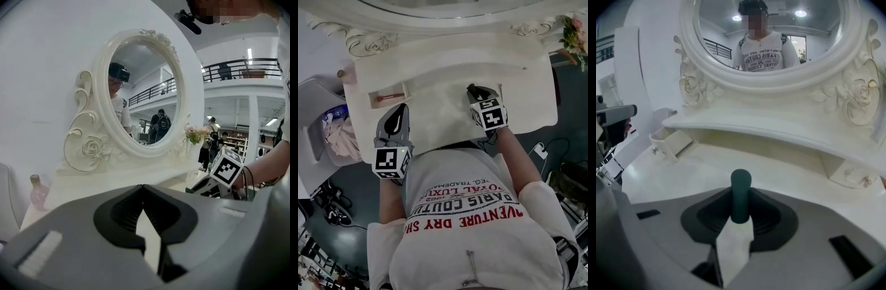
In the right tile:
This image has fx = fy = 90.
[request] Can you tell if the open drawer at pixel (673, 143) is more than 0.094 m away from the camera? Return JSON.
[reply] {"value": true}
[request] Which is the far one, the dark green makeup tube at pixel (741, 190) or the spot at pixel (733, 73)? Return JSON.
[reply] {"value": "spot at pixel (733, 73)"}
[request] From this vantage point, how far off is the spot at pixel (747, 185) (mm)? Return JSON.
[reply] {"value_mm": 99}
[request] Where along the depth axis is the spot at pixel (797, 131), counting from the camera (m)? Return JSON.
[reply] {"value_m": 0.126}
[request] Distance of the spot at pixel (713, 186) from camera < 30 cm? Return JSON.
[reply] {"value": true}
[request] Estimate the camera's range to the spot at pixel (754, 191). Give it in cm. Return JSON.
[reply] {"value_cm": 8.8}
